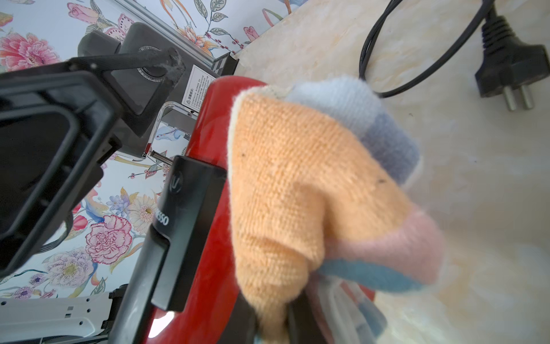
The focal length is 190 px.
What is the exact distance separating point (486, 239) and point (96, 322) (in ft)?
1.96

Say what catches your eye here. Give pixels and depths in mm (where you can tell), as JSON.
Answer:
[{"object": "coffee machine", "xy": [212, 125]}, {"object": "black strip", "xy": [190, 191], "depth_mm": 109}]

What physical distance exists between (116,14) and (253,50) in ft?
1.57

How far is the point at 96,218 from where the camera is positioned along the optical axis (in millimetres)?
642

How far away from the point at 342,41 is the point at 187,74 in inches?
11.43

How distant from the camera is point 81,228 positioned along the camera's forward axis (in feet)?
2.03

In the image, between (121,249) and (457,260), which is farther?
(121,249)

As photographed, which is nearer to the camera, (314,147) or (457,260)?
(314,147)

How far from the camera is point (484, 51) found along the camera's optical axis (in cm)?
16.1

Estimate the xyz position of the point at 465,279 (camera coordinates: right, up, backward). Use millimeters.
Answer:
(157, -85, -153)

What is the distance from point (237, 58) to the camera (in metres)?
0.66

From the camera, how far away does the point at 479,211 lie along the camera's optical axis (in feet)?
0.52

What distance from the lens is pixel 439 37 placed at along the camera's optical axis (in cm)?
21.6

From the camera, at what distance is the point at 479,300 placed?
14.5 centimetres

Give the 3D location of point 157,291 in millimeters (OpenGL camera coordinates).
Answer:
(-64, -68, -111)

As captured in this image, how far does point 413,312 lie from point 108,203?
83.4 cm

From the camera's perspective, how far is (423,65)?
22.1cm
